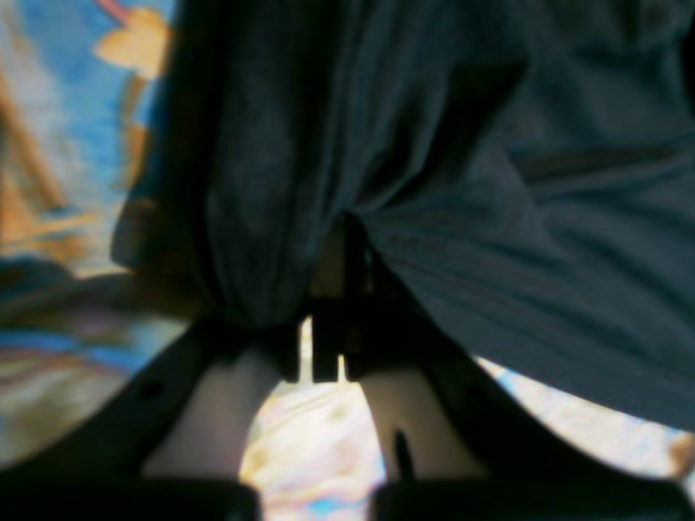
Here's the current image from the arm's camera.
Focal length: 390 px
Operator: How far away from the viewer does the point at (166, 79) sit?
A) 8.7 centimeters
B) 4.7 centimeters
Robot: A
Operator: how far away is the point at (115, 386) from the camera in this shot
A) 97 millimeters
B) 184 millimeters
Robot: A
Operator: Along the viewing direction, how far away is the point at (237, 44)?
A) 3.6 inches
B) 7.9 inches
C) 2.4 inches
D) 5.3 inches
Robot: A
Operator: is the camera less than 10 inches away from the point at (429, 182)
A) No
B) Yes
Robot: B
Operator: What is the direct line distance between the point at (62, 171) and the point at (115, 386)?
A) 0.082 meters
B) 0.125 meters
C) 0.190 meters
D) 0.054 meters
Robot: D
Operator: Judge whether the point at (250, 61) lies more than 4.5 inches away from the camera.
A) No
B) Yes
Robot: A
